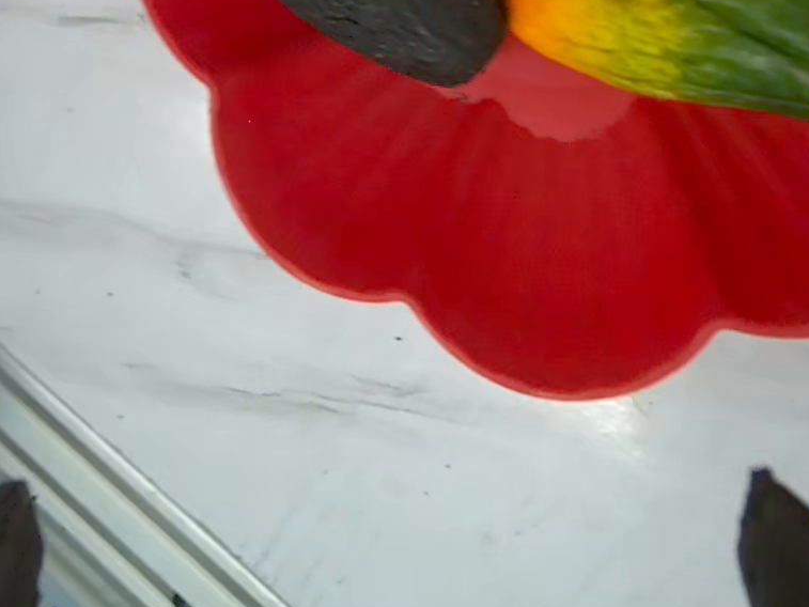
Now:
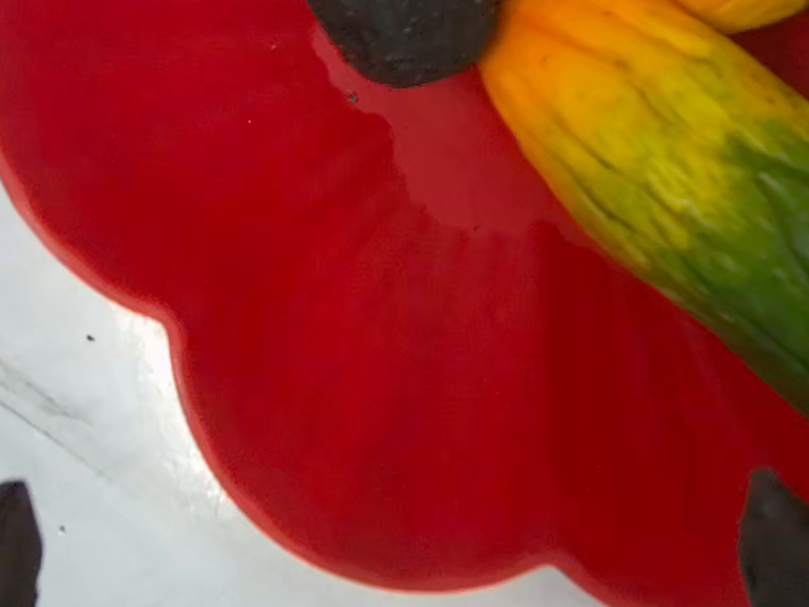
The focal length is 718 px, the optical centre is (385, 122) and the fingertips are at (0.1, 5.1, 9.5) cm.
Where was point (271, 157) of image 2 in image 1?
[429, 166]
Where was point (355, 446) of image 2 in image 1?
[563, 315]
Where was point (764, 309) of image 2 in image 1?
[751, 81]
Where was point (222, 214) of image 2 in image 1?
[413, 218]
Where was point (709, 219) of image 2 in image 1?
[681, 47]
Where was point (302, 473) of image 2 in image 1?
[539, 348]
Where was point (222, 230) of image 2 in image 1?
[418, 227]
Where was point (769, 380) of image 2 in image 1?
out of view
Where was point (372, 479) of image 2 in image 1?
[585, 329]
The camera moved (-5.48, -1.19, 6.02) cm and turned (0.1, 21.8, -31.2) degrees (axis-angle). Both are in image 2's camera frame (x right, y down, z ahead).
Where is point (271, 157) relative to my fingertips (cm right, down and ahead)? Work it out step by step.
Same point in image 1: (429, 166)
Lens distortion: small
Corrected for the turn = (429, 166) rotated by (-0.1, -21.8, 31.2) degrees = (130, 111)
Shift in x = 130 - 271 = -141 px
Pixels from centre = 130 - 385 = -255 px
Depth = (focal length * move right - pixels from centre * move ahead) / shift = (718 * (-5.48) - (-255) * 6.02) / (-141) = (-3934.64 - (-1535.1)) / (-141) = -2399.54 / (-141) = 17.0 cm
Right of the camera = (x - centre x) * depth / focal length = (271 - 385) * 17.0 / 718 = -2.7 cm
Down from the camera = (y - centre y) * depth / focal length = (157 - 122) * 17.0 / 718 = 0.8 cm
From the fingertips = (right, down, depth) - fingertips = (-2.7, 0.8, 17.0) - (0.1, 5.1, 9.5) = (-2.8, -4.3, 7.5) cm
Would the fingertips close on that exact spot? no
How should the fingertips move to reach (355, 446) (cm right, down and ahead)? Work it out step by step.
Same point in image 1: (563, 315)
Lens distortion: small
Corrected for the turn = (563, 315) rotated by (-0.1, -21.8, 31.2) degrees = (172, 309)
Shift in x = 172 - 355 = -183 px
Pixels from centre = 172 - 385 = -213 px
Depth = (focal length * move right - pixels from centre * move ahead) / shift = (718 * (-5.48) - (-213) * 6.02) / (-183) = (-3934.64 - (-1282.26)) / (-183) = -2652.38 / (-183) = 14.5 cm
Right of the camera: about -0.6 cm
Down from the camera: about 6.1 cm
From the fingertips = (right, down, depth) - fingertips = (-0.6, 6.1, 14.5) - (0.1, 5.1, 9.5) = (-0.7, 1.0, 5.0) cm
Would the fingertips close on that exact spot? no
